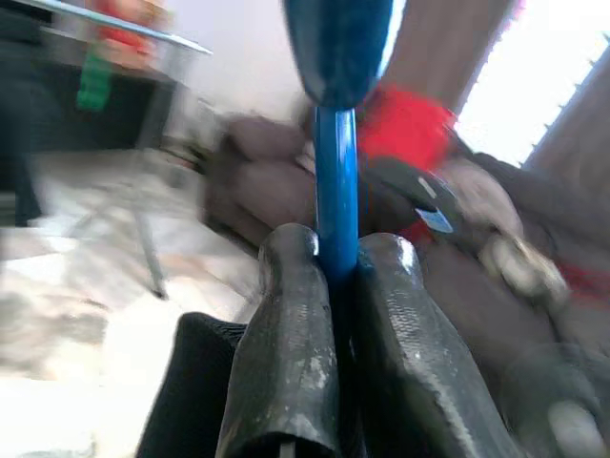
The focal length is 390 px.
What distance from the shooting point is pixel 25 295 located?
114.1 cm

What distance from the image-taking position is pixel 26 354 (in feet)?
3.27

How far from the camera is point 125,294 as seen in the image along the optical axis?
129.8cm

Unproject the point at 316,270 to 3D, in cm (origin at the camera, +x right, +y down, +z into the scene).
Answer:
(0.2, 0.8, 7.6)

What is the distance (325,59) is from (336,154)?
0.059 ft

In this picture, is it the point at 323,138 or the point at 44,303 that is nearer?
the point at 323,138

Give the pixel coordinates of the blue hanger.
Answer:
(335, 182)

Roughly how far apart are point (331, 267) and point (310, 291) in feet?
0.04

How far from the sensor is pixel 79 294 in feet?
4.01

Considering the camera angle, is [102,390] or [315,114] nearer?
[315,114]

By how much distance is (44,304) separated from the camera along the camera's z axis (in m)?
1.14

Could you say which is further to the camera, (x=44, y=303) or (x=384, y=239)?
(x=44, y=303)

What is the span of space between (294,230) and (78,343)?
1216 mm

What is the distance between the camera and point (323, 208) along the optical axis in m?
0.08

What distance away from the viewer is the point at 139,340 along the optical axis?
3.821 ft

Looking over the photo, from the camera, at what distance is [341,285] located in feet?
0.26

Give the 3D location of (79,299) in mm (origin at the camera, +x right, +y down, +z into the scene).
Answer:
(-709, 220, 1208)
